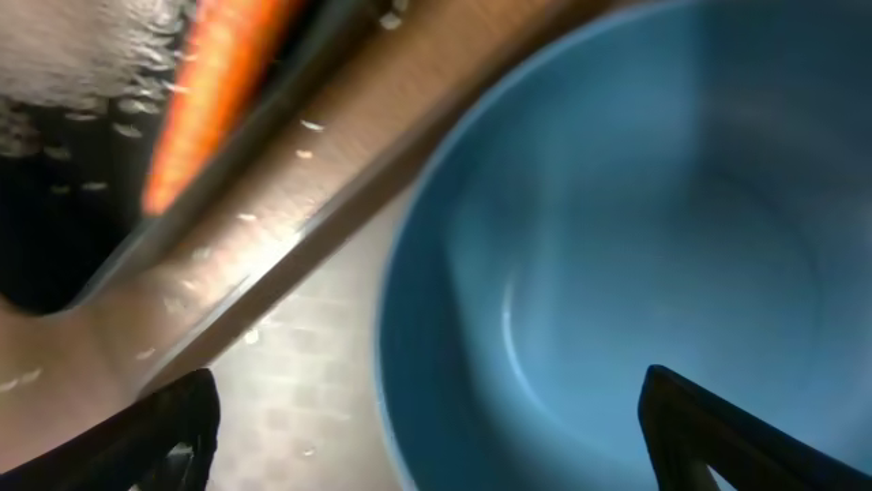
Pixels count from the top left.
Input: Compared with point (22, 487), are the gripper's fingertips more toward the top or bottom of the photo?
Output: top
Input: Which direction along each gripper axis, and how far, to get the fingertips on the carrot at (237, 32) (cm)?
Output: 6.8 centimeters left / 7.5 centimeters up / 9.7 centimeters forward
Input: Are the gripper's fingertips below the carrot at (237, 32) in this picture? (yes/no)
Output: yes
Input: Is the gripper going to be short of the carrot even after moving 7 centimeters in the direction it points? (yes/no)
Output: yes
